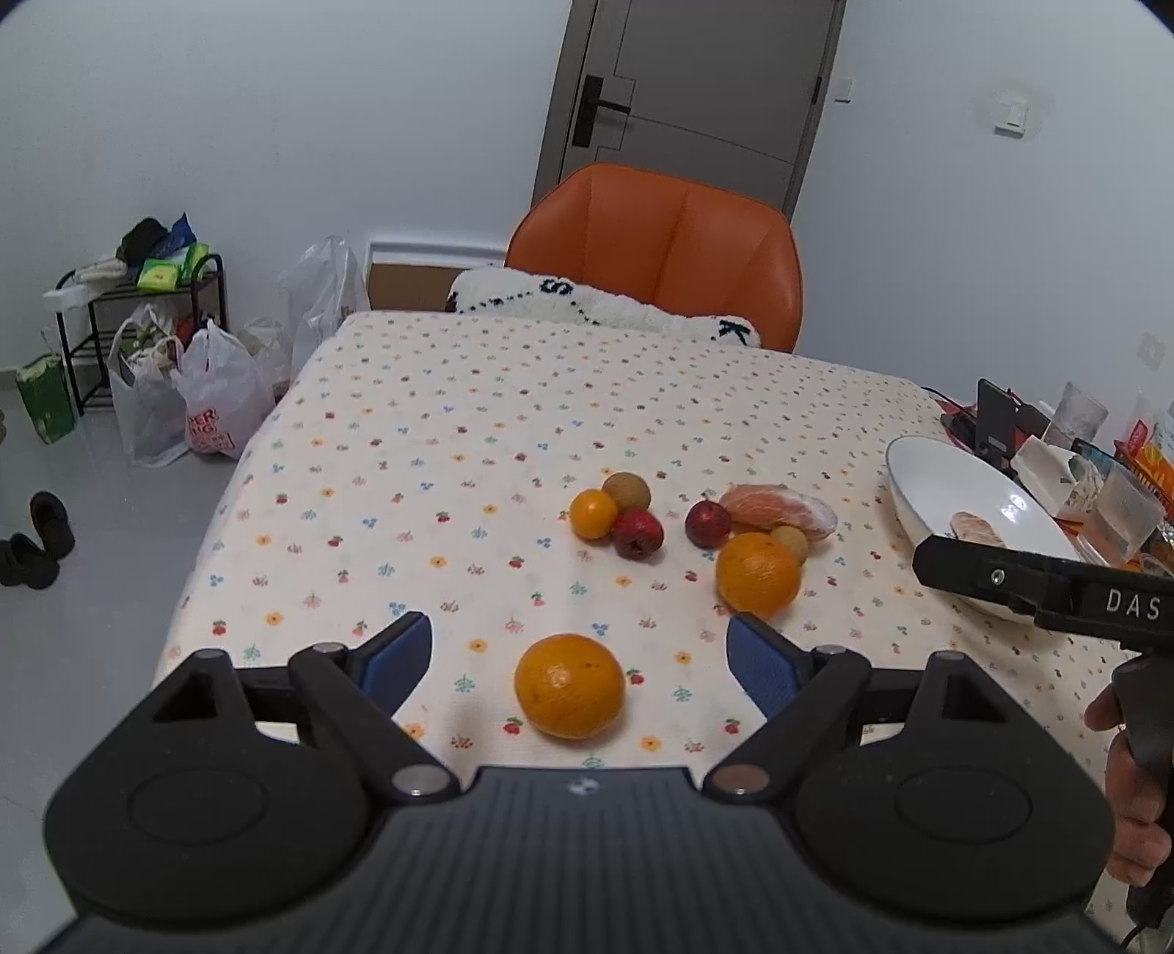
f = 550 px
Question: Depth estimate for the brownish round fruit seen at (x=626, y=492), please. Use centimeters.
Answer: Looks like 28.8 centimeters.

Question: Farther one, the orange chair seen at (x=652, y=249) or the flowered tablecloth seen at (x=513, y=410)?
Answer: The orange chair, I'd say.

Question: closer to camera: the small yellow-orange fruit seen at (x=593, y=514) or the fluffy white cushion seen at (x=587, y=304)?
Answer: The small yellow-orange fruit is the nearer one.

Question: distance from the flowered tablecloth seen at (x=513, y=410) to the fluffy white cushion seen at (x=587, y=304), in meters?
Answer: The distance is about 0.459 meters.

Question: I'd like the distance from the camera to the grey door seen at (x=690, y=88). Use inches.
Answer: I'd say 52.4 inches.

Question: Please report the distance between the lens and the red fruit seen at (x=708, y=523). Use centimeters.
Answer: The depth is 28.5 centimeters.

